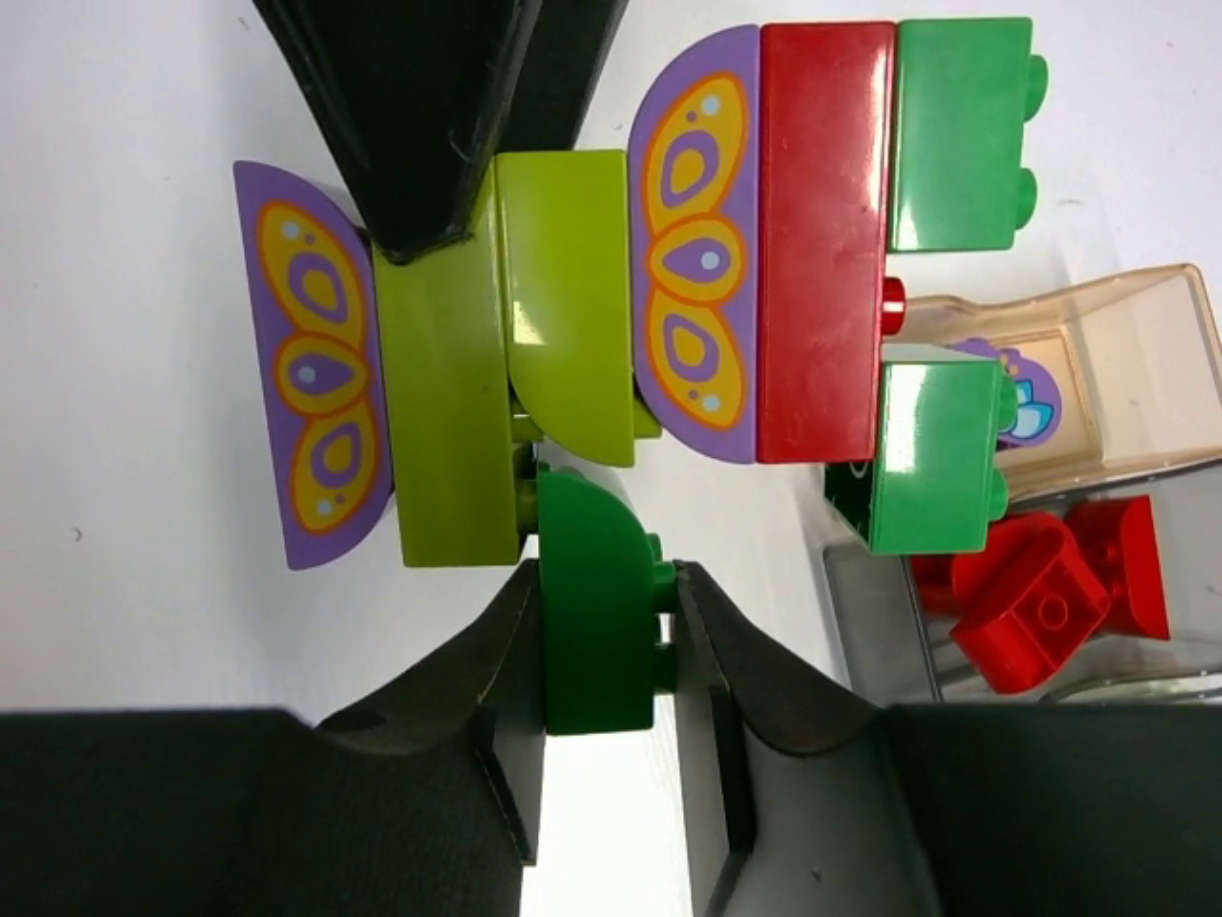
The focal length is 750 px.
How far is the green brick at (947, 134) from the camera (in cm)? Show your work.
Physical size: about 1.9 cm
Edges: (893, 132), (1021, 138)
Apparent size = sqrt((1021 - 893)^2 + (138 - 132)^2) = 128 px
Distance from the camera = focal length * physical size / apparent size = 750 * 1.9 / 128 = 11.1 cm
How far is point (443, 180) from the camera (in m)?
0.10
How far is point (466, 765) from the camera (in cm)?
6.2
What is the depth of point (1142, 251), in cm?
38.7
